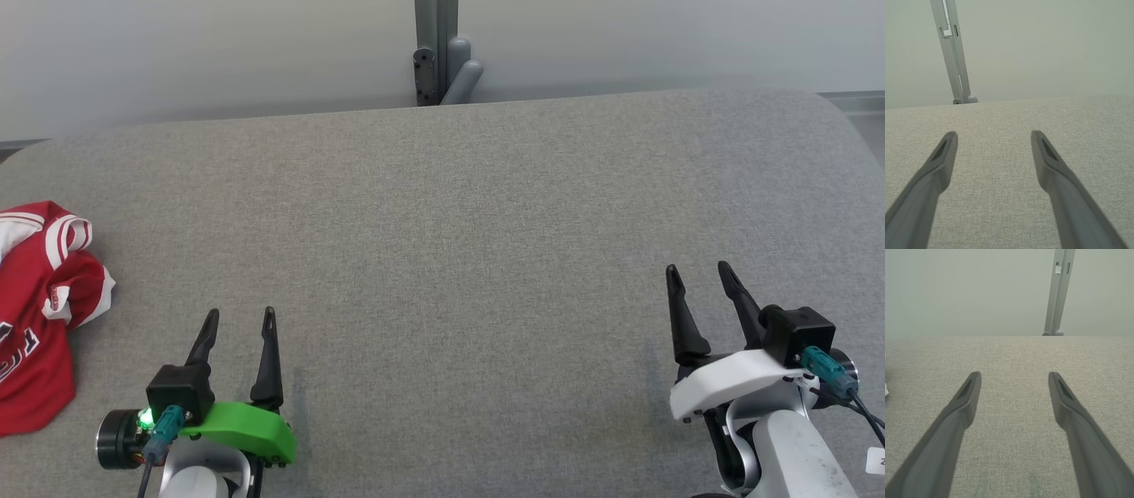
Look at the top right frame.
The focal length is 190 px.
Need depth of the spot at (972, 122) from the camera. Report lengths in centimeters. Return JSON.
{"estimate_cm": 34.7}
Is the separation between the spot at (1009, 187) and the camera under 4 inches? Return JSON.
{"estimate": false}
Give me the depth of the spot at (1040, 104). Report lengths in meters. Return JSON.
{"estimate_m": 0.398}
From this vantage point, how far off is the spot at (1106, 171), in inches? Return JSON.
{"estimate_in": 10.0}
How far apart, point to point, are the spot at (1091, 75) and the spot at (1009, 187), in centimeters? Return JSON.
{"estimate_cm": 59.9}
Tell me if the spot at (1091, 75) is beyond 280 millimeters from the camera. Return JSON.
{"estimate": true}
